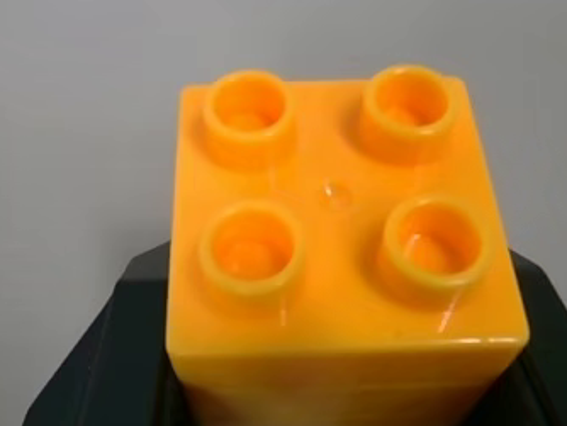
point <513, 411> depth value (mm): 65
point <323, 367> to point <513, 411> straight line (mm): 19
point <323, 367> depth from viewpoint (mm): 64
